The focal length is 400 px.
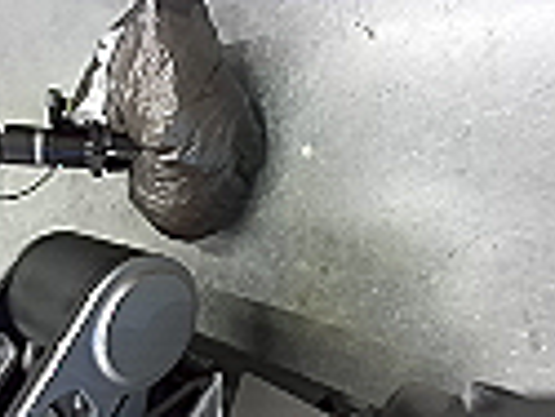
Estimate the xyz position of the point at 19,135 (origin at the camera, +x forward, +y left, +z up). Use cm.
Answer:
(58.4, 36.6, 10.5)

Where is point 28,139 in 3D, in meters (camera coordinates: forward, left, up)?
(0.587, 0.355, 0.099)

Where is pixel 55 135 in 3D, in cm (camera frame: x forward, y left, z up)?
(59.7, 32.3, 10.7)

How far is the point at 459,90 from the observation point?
449 millimetres

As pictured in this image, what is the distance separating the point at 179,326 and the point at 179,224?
0.692 feet

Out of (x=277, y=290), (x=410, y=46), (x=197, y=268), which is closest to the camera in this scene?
(x=410, y=46)

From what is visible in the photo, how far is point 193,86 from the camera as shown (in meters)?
0.510

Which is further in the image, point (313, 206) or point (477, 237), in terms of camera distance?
point (313, 206)

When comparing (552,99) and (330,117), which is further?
(330,117)

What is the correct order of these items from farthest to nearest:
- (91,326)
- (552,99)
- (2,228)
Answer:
(2,228), (552,99), (91,326)

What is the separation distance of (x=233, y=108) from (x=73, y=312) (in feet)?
1.040

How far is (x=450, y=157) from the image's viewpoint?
456 mm

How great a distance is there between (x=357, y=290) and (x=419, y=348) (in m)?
0.103

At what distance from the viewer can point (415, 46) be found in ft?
1.569

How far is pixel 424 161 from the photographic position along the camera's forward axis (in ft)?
1.558

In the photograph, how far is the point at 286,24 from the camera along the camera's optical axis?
0.586 meters

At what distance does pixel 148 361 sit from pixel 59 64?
88.7 centimetres

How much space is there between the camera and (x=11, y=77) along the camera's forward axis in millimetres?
1161

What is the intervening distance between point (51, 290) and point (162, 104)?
0.844ft

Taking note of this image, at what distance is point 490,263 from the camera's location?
43.3 cm

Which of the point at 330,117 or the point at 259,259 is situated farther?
the point at 259,259

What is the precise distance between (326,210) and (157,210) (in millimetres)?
239

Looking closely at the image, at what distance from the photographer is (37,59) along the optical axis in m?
1.062
